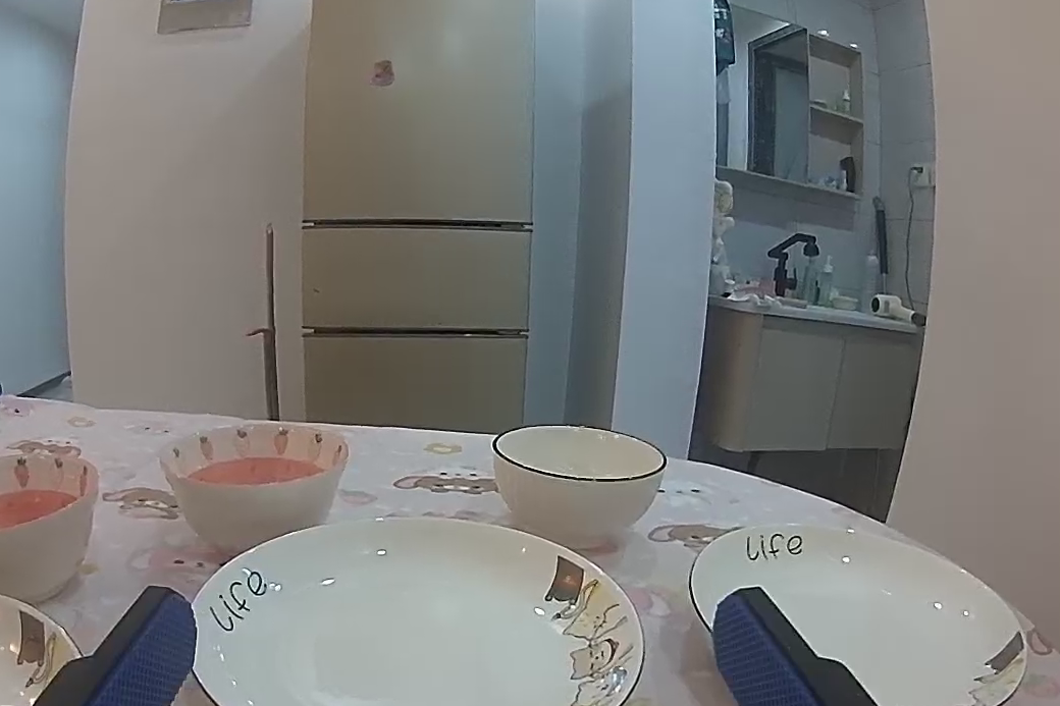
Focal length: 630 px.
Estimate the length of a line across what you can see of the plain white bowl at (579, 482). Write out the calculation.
True size ≈ 10.2 cm
Edges: (493, 467), (650, 504)
Size in the image = sqrt((650 - 493)^2 + (504 - 467)^2) = 161 px
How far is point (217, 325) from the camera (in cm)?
183.3
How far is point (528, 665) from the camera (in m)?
0.271
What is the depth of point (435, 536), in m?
0.356
